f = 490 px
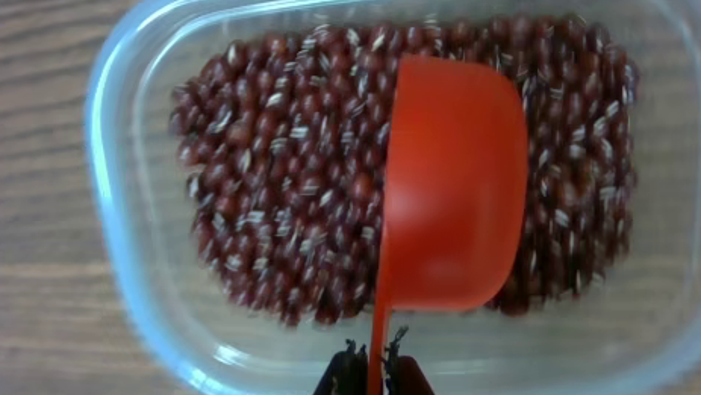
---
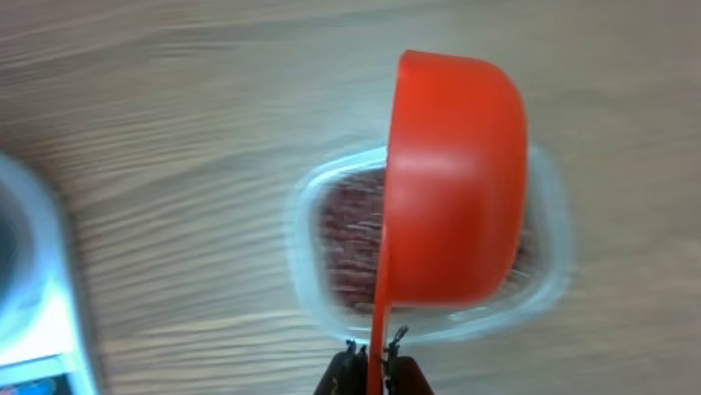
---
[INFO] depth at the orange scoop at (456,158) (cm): 8.3
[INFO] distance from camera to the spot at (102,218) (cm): 38.1
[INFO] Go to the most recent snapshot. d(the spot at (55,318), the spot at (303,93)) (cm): 23.8
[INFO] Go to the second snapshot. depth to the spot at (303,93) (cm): 36.6
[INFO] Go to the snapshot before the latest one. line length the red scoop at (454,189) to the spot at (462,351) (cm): 12.3
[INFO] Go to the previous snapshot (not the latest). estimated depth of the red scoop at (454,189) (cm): 10.2
